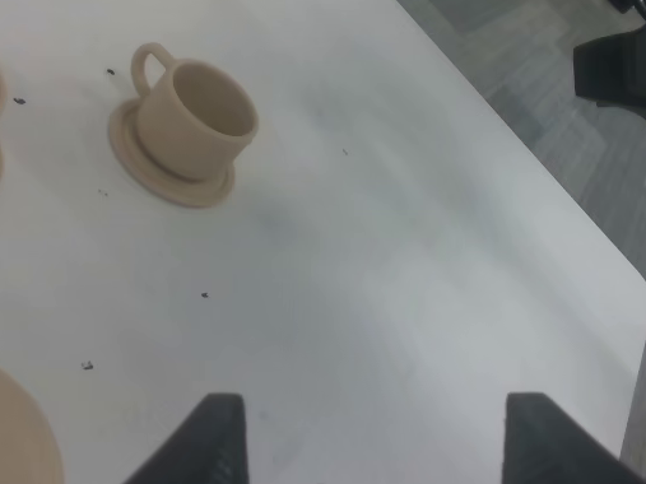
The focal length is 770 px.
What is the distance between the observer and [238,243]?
40.0 centimetres

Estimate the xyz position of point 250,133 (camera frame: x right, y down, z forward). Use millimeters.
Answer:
(-35, -53, 376)

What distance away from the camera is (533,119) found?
2329 millimetres

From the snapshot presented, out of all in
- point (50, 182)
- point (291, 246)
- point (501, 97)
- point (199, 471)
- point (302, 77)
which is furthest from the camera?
point (501, 97)

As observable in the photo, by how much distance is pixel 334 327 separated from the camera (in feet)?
1.357

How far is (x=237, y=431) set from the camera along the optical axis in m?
0.111

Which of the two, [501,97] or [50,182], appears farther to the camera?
[501,97]

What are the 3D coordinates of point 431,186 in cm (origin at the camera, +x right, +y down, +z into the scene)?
(7.9, -4.0, 55.9)

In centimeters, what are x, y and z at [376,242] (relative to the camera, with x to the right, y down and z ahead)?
(3.3, 0.0, 47.8)

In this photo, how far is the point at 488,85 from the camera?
2260mm

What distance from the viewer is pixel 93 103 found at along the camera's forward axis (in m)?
0.388

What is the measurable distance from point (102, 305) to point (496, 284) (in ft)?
0.995

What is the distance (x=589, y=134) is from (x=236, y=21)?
2.269 metres

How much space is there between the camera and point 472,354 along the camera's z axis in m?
0.480

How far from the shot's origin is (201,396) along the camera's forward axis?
336 mm

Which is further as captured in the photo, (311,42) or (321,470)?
(311,42)

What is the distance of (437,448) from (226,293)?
0.470 feet

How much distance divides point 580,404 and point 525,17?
8.358 ft

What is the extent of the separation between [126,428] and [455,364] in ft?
0.728

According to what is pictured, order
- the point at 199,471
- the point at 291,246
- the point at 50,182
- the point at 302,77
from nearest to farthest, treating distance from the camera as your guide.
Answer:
the point at 199,471, the point at 50,182, the point at 291,246, the point at 302,77

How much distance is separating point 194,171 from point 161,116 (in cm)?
3.3

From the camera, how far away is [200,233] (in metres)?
0.386

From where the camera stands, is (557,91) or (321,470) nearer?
(321,470)
